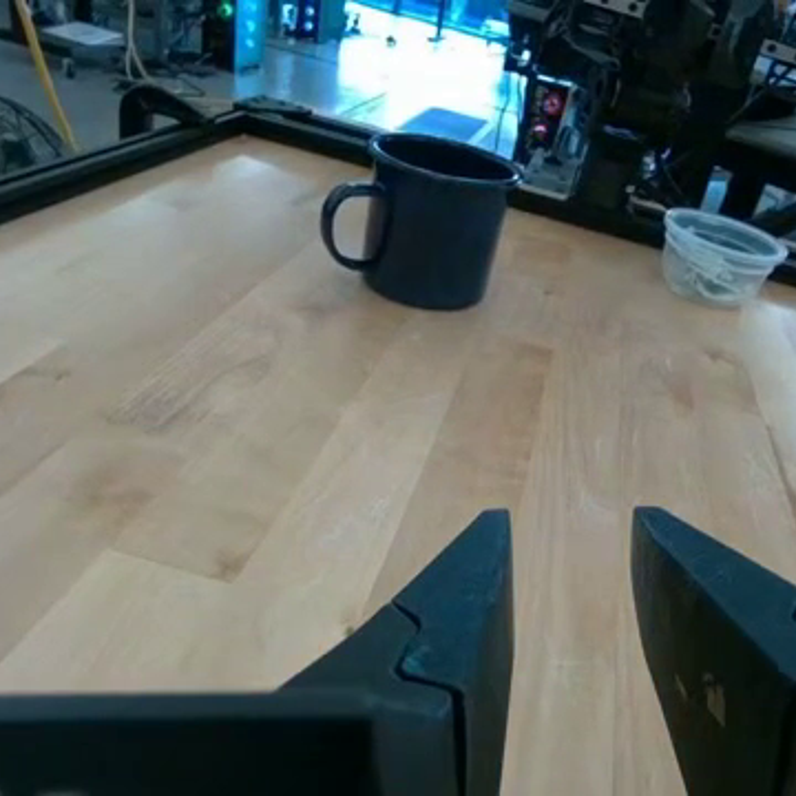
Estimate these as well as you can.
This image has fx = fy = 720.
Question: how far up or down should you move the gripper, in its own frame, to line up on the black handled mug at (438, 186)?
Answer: Up by 3.3 cm.

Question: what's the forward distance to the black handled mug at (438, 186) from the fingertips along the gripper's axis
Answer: About 35.3 cm.

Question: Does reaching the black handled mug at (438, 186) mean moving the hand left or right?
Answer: Left.

